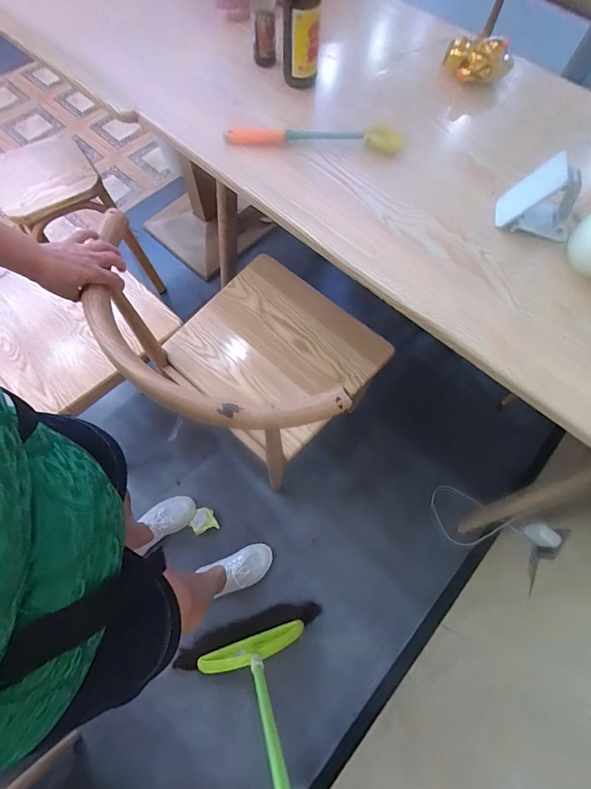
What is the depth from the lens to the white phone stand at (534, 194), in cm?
57.6
